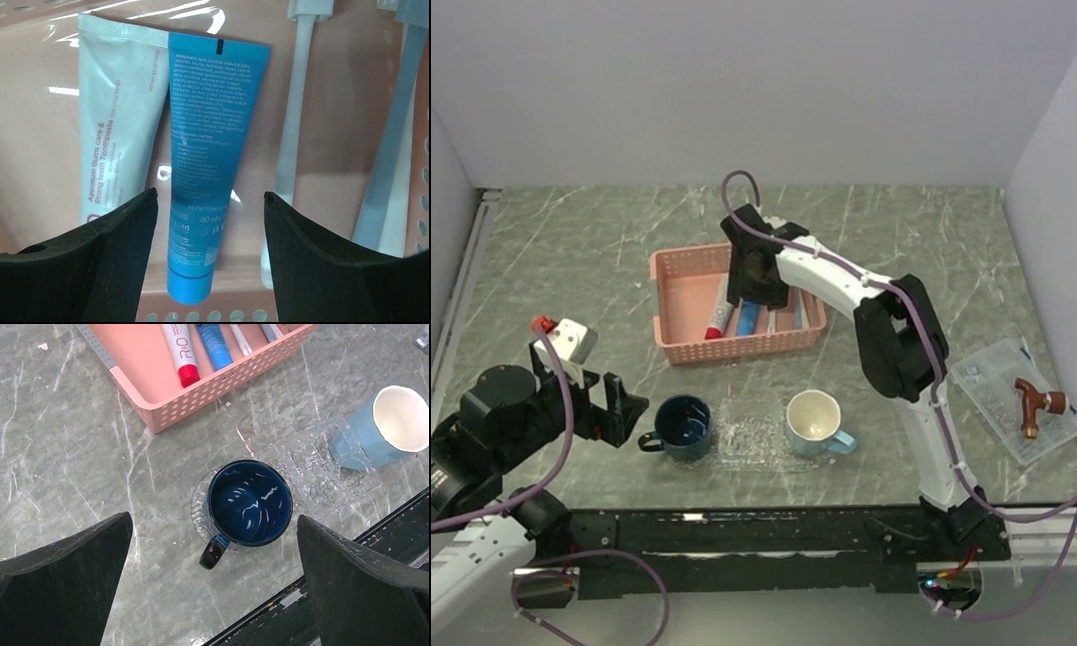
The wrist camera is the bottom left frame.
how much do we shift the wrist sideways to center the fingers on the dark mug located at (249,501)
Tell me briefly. Approximately 36 mm to the right.
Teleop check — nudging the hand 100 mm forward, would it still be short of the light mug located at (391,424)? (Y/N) Y
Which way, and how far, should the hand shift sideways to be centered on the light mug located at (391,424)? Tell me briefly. 226 mm to the right.
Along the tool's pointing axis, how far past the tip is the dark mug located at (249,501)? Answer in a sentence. The dark mug located at (249,501) is 138 mm ahead.
